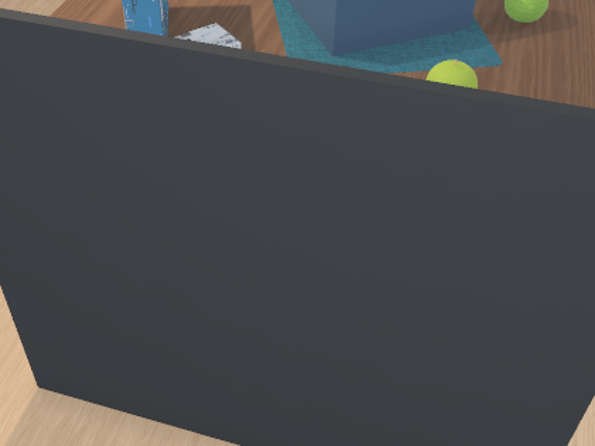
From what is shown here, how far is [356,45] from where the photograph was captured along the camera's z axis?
3.995 ft

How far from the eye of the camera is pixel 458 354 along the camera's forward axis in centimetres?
112.7

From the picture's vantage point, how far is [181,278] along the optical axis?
1.19 m

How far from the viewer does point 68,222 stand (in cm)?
116.4

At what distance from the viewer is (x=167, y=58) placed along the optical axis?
888 mm

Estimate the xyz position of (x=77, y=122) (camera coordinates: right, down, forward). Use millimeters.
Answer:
(-301, -138, 1005)

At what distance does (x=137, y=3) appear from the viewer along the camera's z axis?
3.605 ft

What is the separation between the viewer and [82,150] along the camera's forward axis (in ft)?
3.42

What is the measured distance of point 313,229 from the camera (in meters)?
1.03

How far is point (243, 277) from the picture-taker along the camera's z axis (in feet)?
3.74
